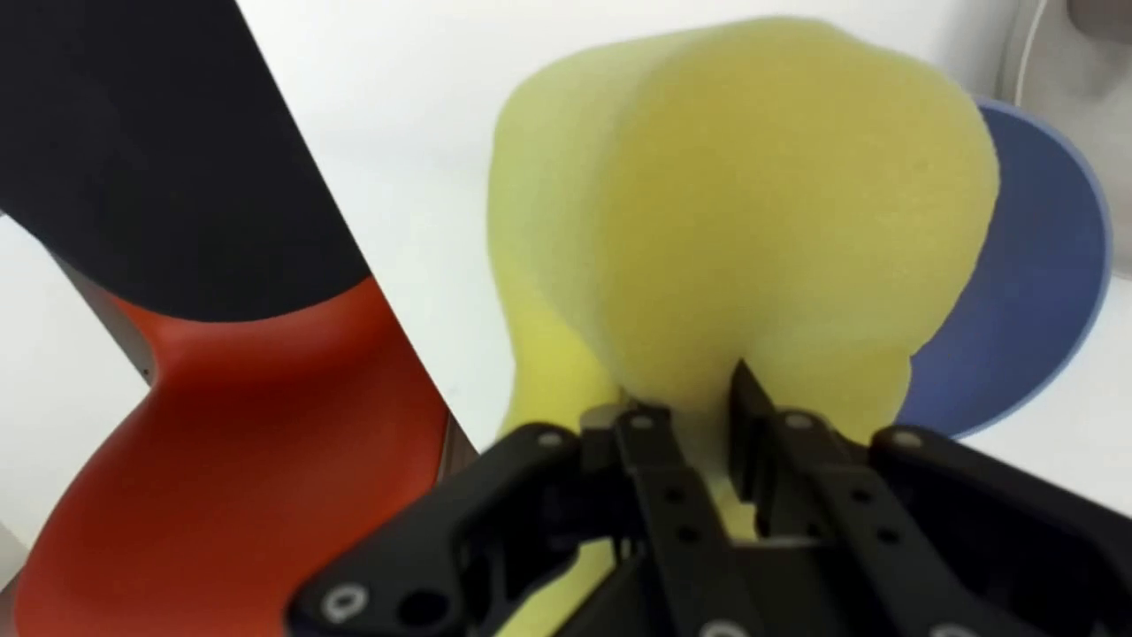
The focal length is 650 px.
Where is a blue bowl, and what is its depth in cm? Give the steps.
Location: (1026, 283)
Edge pixels: (982, 429), (1058, 133)
Size in pixels = √((1058 − 982)² + (429 − 133)²) = 306 px
Physical size ≈ 12.1 cm
Distance from the camera = focal length × physical size ÷ size in pixels = 650 × 12.1 ÷ 306 = 25.7 cm
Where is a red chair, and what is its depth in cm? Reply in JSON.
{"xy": [256, 468], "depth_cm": 59.1}
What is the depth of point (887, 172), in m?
0.135
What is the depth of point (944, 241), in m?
0.145
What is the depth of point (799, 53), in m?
0.124
